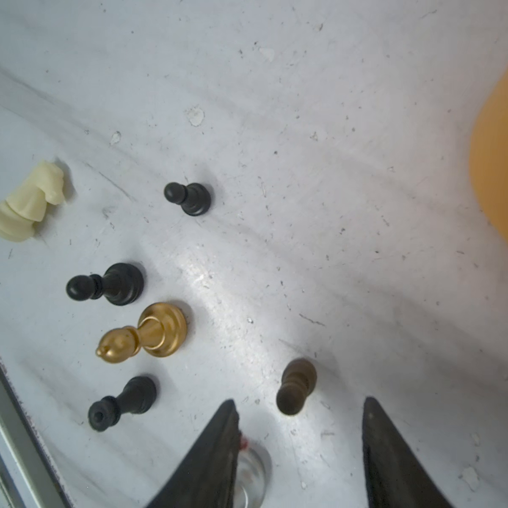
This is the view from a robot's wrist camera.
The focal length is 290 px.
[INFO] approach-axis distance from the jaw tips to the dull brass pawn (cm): 1.6
